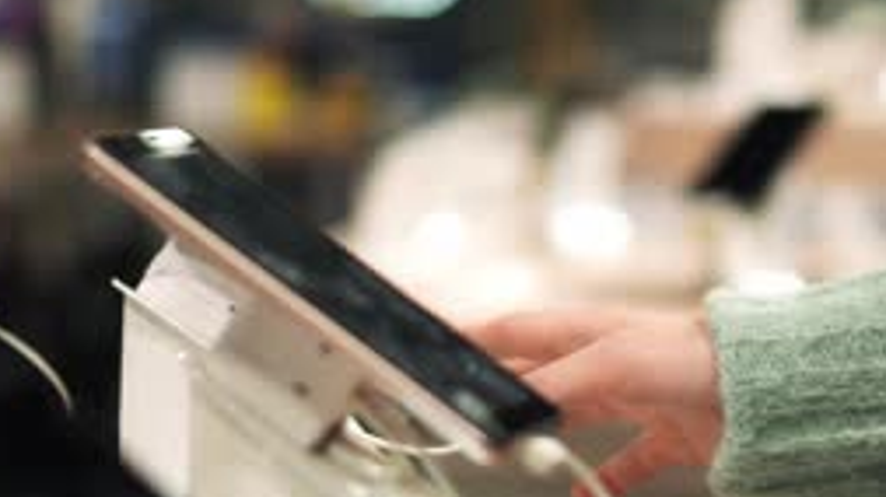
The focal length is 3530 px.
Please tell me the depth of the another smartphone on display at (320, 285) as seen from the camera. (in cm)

~93.8 cm

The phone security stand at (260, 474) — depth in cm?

~101.0 cm

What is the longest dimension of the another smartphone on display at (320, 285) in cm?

~14.0 cm

